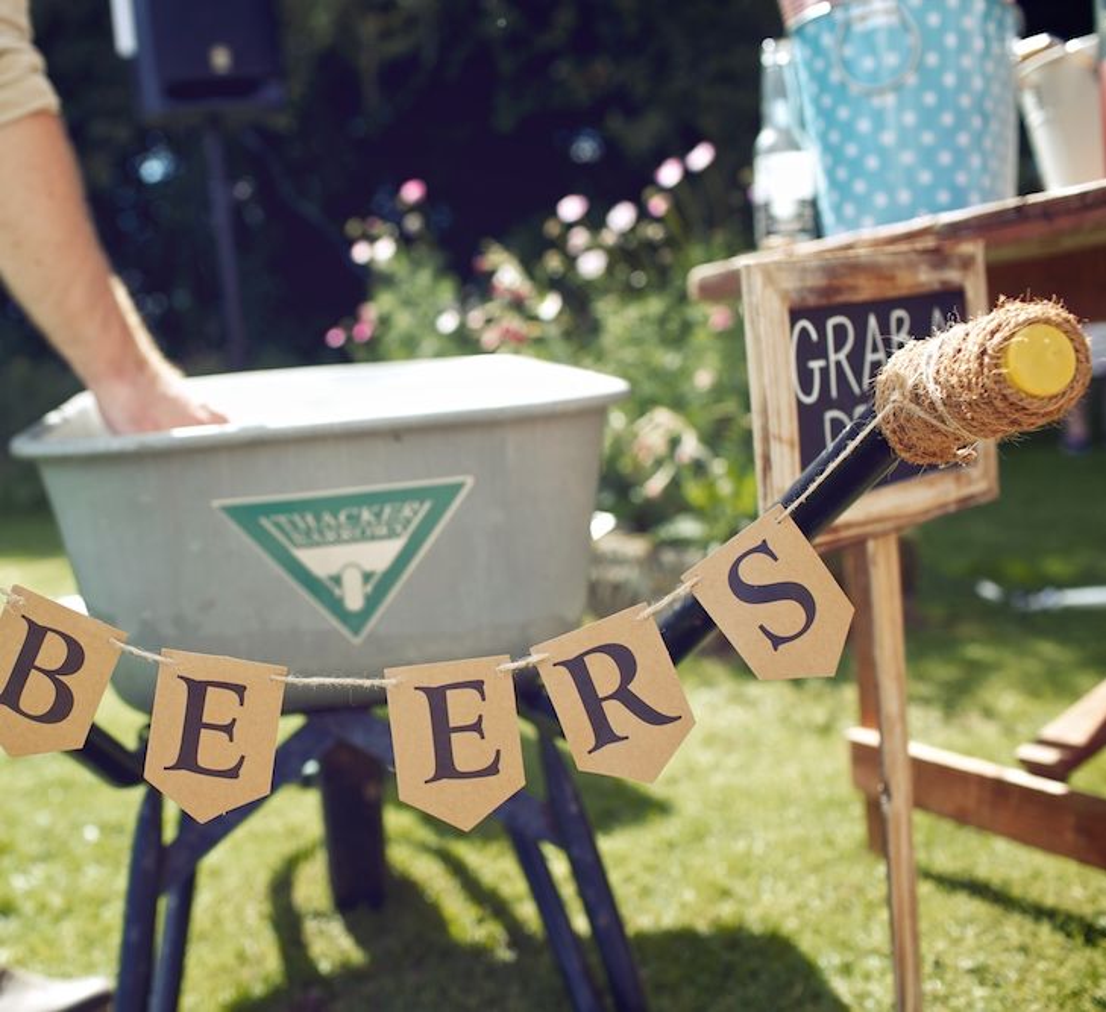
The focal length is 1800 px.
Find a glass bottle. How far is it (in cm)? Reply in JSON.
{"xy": [780, 158], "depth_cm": 209.1}
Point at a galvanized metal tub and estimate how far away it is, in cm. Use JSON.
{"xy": [336, 515], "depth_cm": 176.9}
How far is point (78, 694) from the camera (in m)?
1.47
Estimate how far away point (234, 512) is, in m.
1.75
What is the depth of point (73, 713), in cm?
146.5
